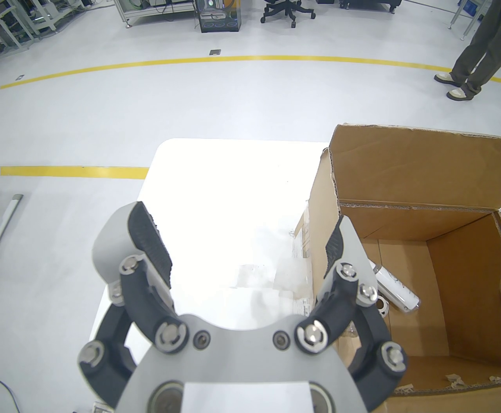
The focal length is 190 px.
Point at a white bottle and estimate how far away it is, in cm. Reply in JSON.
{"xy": [396, 288], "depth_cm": 33.0}
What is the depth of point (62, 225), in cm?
117.4
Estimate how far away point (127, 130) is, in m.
1.510
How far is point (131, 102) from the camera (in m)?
1.660
